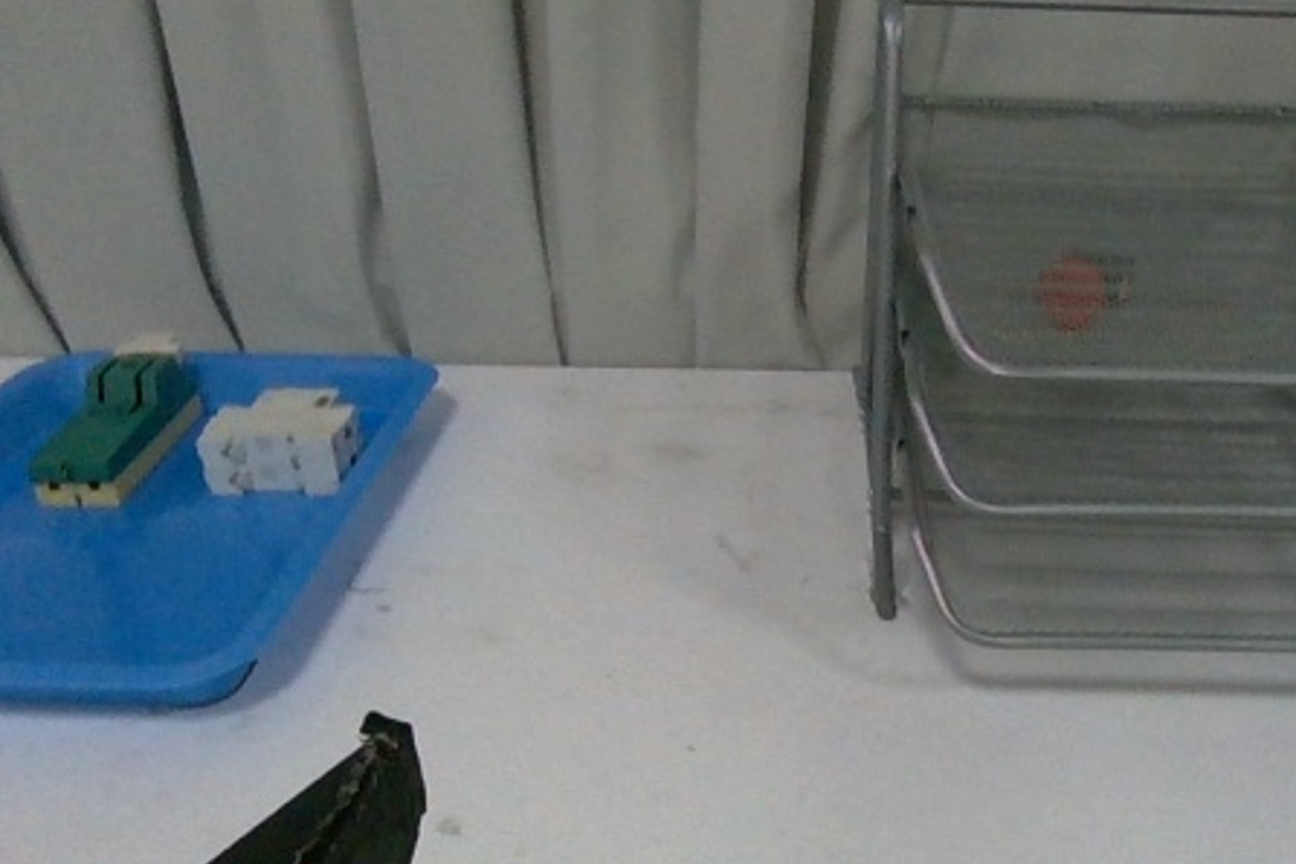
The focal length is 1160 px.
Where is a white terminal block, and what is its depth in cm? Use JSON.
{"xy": [282, 439], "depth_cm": 61.8}
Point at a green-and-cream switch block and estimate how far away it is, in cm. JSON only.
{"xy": [114, 427], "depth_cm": 63.7}
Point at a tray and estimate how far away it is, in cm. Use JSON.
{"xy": [13, 595], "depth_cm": 55.8}
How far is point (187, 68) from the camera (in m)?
0.664
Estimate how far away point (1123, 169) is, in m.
0.674
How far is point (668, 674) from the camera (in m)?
0.514
